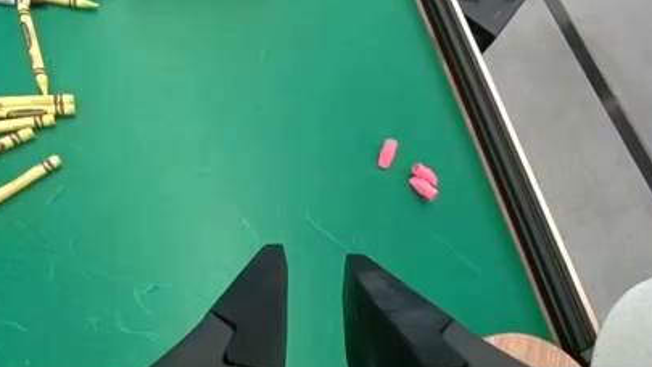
farther item, the spot at pixel (559,110) vs the spot at pixel (76,121)	the spot at pixel (559,110)
viewer distance to the spot at pixel (255,340)	6.7 centimetres
direct distance the spot at pixel (121,97)–the spot at pixel (367,348)	37.5 centimetres
sensor-to-spot at pixel (525,132) distance	174.1 centimetres
